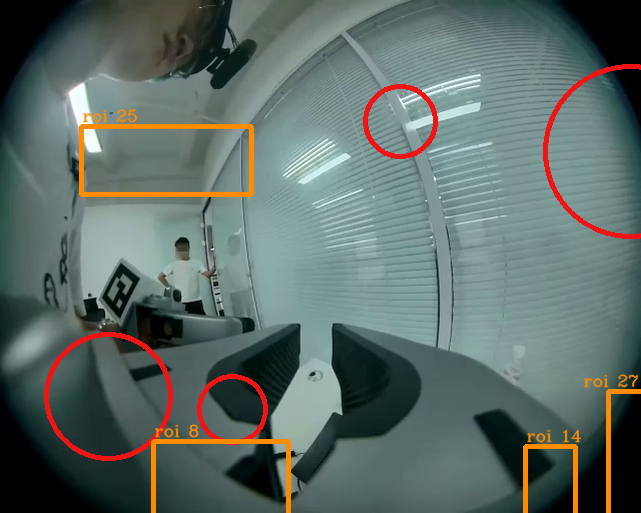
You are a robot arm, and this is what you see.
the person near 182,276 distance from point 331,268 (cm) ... 240
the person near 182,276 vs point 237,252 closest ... point 237,252
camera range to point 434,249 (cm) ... 36
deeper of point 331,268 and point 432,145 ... point 331,268
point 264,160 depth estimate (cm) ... 85
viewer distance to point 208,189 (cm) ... 193
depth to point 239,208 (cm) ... 112
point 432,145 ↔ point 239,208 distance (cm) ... 126
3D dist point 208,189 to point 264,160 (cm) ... 179
